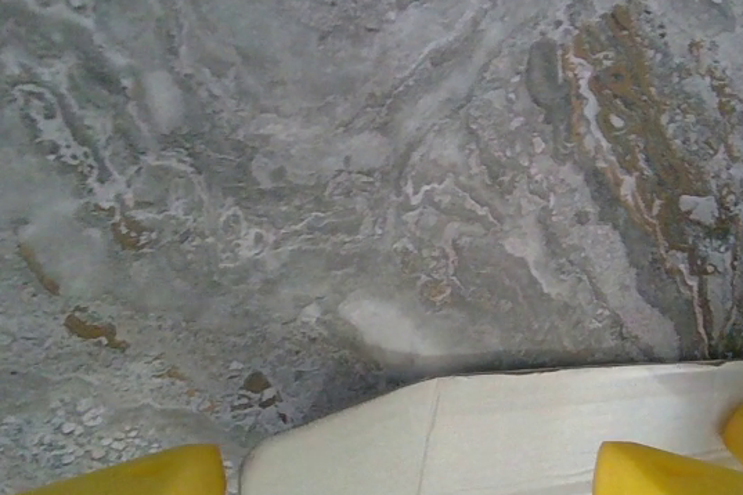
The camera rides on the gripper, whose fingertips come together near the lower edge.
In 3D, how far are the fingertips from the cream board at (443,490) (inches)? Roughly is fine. 2in.
